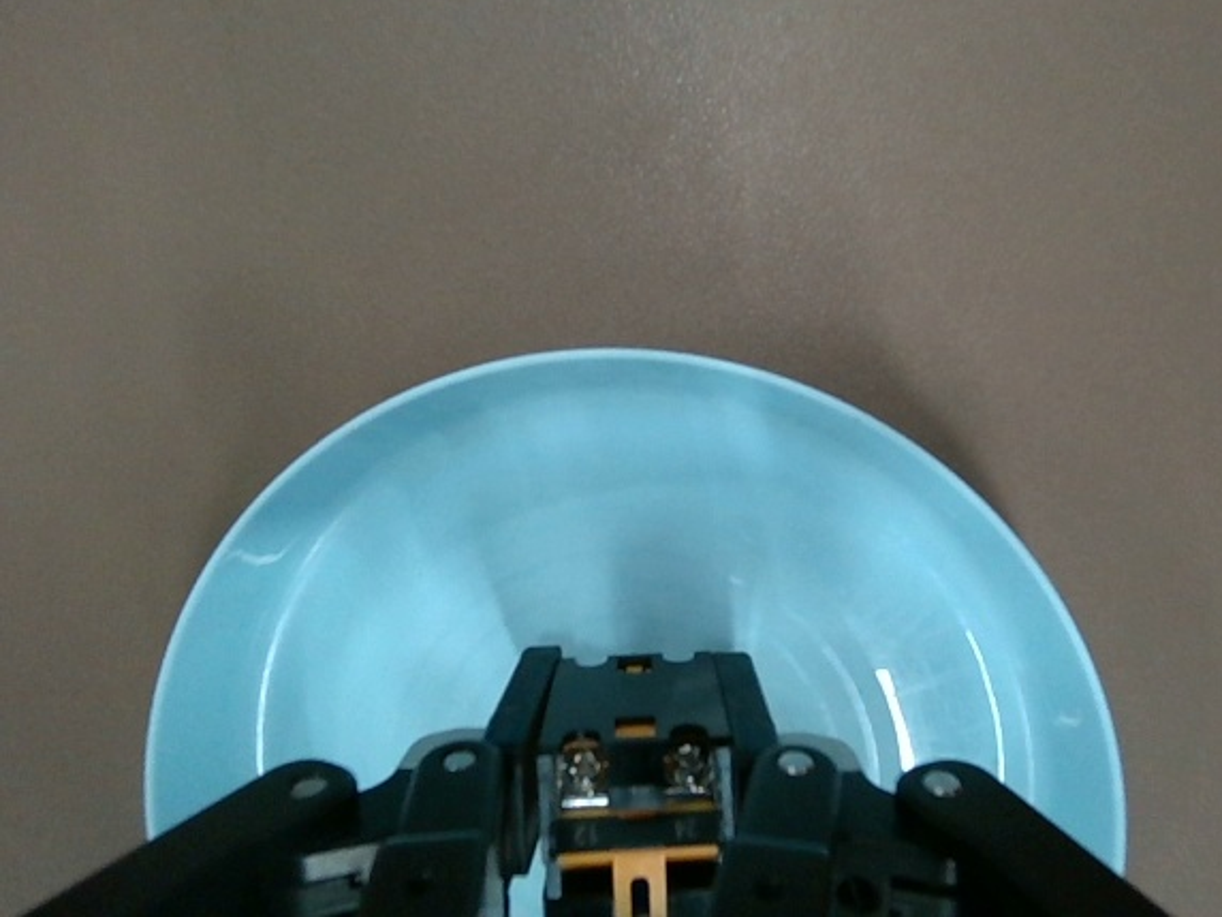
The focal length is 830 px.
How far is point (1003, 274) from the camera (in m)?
0.16
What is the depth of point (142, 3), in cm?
15.9
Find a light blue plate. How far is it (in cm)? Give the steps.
Location: (586, 501)
Opposite edges: (198, 584), (1067, 617)
Size in pixels = √((1067 - 198)² + (617 - 584)²) = 870 px
Actual size ≈ 15.9 cm
Depth = focal length × actual size / size in pixels = 830 × 15.9 / 870 = 15.2 cm
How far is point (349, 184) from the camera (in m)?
0.16
